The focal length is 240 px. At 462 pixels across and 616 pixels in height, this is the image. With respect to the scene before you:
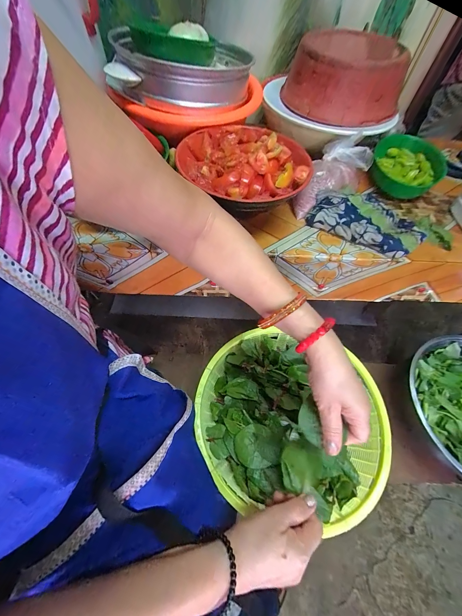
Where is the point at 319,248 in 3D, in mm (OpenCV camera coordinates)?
(135, -91, 369)

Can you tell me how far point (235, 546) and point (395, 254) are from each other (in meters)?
0.424

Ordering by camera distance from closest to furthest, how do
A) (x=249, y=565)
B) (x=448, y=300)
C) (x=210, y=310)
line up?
1. (x=249, y=565)
2. (x=448, y=300)
3. (x=210, y=310)

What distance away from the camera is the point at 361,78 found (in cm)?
41.6

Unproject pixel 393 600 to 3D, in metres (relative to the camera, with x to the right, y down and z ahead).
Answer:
(0.446, 0.804, 0.665)

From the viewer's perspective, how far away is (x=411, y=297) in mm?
449

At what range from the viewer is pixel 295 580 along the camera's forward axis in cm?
24.7

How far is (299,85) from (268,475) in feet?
2.201

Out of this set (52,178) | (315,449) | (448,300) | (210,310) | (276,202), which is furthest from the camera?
(210,310)

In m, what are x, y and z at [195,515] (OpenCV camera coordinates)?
(-0.042, 0.245, 0.286)

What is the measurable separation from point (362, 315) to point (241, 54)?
103.5 cm

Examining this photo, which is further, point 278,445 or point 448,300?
point 448,300

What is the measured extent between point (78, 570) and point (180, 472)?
129 millimetres

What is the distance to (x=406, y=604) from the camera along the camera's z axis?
2.174 ft

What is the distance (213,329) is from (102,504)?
785 mm

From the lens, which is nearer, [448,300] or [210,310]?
[448,300]

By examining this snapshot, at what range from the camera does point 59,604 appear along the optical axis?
20.1 centimetres

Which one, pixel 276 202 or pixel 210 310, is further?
pixel 210 310

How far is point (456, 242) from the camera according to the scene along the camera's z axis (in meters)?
0.402

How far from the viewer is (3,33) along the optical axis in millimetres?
110

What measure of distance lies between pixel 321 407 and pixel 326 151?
41.8 cm

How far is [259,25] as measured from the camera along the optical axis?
546mm

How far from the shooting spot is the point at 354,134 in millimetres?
405
